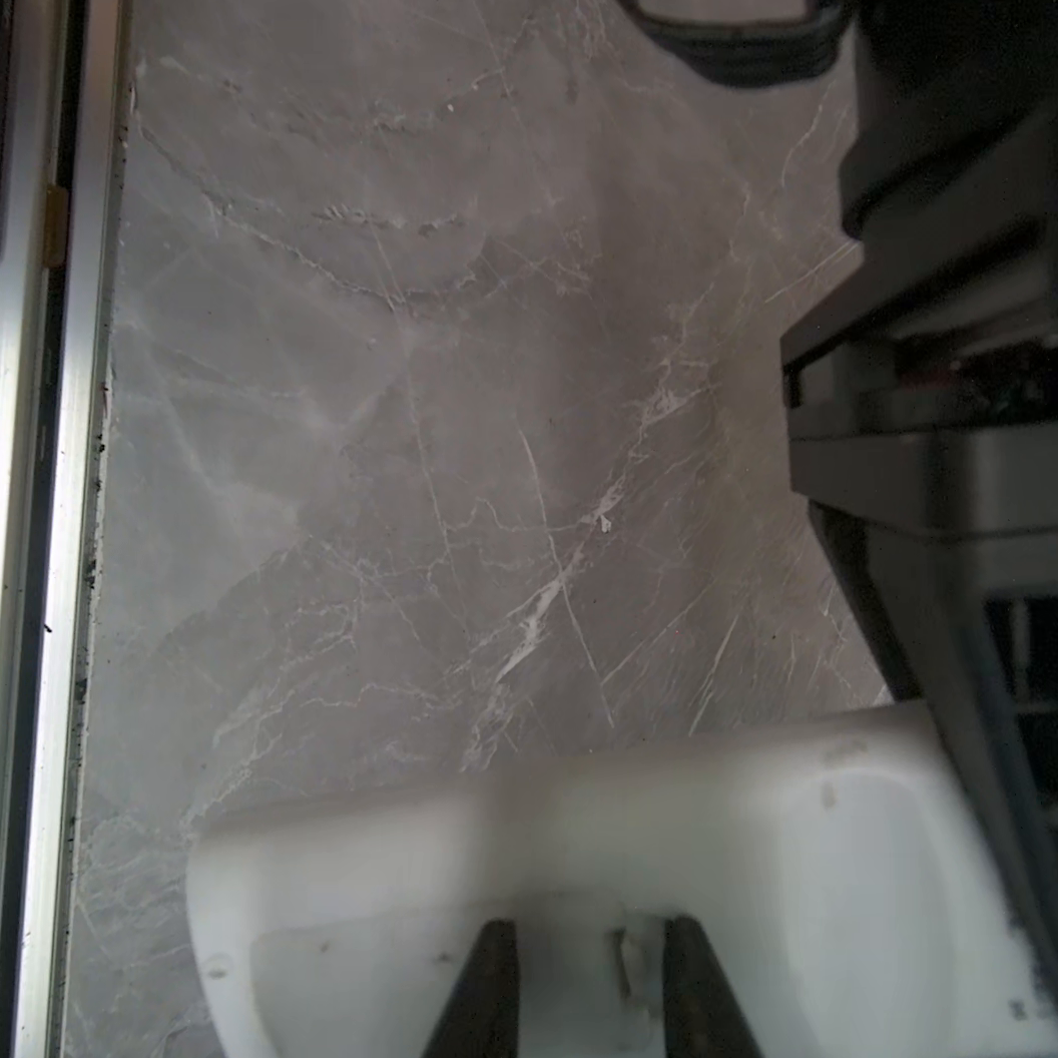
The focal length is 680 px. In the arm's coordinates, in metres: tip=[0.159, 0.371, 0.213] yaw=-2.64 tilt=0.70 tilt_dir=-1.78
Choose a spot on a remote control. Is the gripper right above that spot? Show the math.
Remote control: pixel (602, 852)
Spot straight below the gripper: (595, 952)
Error right in the image ≈ 0.001 m
Error up in the image ≈ 0.013 m
Image right, in the arm's axes = (cos(yaw), sin(yaw)) = (cos(-2.64), sin(-2.64)) = (-0.877, -0.481)
Image up, in the arm's axes = (-sin(yaw), cos(yaw)) = (0.481, -0.877)
Move = error right * image right + error up * image up = 0.001 * (-0.877, -0.481) + 0.013 * (0.481, -0.877) = (0.005, -0.012) m
New position = tip + move = (0.159, 0.371) + (0.005, -0.012) = (0.164, 0.359) m
Distance to move = sqrt(0.005^2 + (-0.012)^2) = 0.013 m
Lined up (within 0.02 m)? 0.013 < 0.02, so yes
